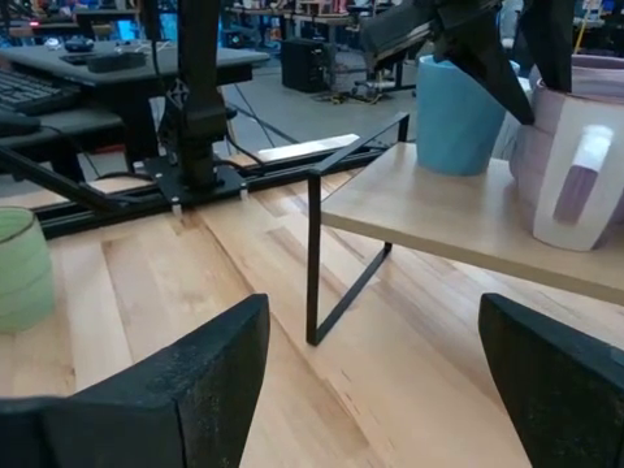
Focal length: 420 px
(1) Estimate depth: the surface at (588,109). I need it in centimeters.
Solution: 23.0 centimeters
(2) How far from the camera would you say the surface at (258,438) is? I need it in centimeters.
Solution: 32.5 centimeters
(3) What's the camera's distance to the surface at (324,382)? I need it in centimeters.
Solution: 37.0 centimeters
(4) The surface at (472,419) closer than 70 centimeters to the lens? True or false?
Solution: True
